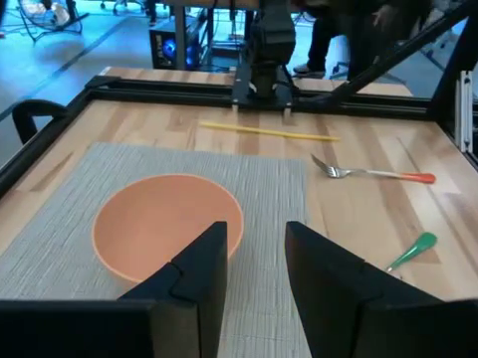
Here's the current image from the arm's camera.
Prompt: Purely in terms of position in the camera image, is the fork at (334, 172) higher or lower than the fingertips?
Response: The fork at (334, 172) is higher in the camera image.

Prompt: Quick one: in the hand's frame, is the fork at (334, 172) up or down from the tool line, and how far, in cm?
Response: It's 10.4 centimeters down.

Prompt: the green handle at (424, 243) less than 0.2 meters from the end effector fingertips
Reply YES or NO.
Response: NO.

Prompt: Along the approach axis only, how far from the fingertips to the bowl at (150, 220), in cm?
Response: That'd be 23.9 centimeters.

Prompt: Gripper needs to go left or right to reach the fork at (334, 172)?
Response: That's right.

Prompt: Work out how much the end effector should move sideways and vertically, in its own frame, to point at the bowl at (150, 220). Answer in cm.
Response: Move the gripper 10.2 centimeters left and 11.3 centimeters down.

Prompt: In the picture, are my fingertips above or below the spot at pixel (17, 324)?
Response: In the picture, the fingertips are above the spot at pixel (17, 324).

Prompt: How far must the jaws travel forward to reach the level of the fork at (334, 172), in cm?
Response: That'd be 38.7 centimeters.

